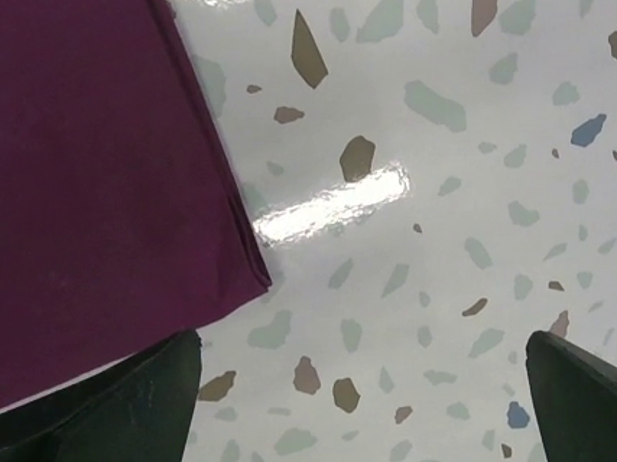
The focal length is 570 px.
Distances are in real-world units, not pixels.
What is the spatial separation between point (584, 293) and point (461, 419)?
0.302 feet

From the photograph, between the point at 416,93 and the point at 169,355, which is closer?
the point at 169,355

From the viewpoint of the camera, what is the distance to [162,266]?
0.228 metres

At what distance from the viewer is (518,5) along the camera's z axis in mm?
228

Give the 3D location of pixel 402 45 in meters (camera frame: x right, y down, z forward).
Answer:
(0.037, -0.072, 0.223)

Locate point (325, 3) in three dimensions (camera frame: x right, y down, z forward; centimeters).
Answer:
(0.7, -8.2, 21.3)

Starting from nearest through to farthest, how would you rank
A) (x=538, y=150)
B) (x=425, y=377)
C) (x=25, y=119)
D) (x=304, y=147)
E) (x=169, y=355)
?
(x=169, y=355) < (x=25, y=119) < (x=304, y=147) < (x=538, y=150) < (x=425, y=377)

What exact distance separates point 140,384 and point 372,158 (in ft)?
0.486

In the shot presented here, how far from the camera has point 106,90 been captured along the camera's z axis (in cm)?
20.5

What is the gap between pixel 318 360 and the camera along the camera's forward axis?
257mm

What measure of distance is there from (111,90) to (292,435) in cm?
16.8

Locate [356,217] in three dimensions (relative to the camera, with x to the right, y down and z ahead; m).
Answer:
(0.020, -0.006, 0.240)

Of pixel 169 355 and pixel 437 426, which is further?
pixel 437 426

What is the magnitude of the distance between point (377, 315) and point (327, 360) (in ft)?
0.102

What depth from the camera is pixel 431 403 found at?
27.9cm

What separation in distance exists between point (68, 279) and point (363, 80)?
0.443 feet

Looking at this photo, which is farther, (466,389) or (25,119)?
(466,389)

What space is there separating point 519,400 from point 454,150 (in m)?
0.146

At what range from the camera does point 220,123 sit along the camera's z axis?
218 mm

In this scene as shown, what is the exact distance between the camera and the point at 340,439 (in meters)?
0.274

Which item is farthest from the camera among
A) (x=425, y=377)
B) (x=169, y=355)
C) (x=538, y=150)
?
(x=425, y=377)

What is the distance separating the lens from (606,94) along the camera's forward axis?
248 mm

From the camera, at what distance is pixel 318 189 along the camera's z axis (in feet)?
0.765
